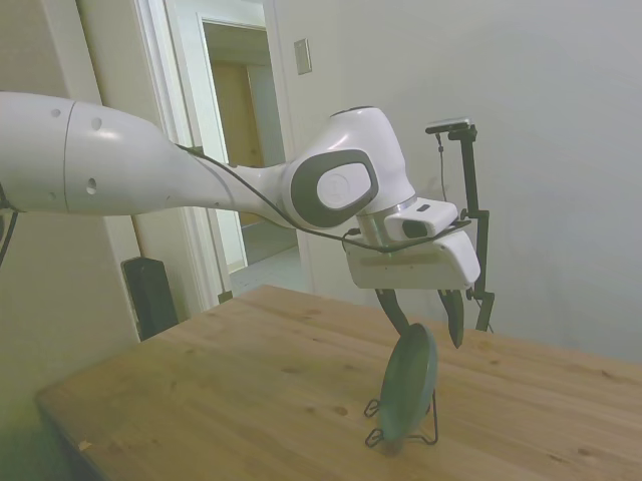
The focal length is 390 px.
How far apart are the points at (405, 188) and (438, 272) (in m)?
0.114
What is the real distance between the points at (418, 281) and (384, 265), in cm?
5.5
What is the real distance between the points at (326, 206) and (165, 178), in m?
0.172
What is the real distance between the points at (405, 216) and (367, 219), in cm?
5.0
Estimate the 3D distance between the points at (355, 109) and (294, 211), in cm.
14.5
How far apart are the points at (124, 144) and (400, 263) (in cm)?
35.9
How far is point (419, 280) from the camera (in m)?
0.528
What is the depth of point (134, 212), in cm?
39.8
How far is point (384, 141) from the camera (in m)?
0.482
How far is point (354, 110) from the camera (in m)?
0.474
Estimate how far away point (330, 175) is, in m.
0.442
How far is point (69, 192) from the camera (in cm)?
34.8
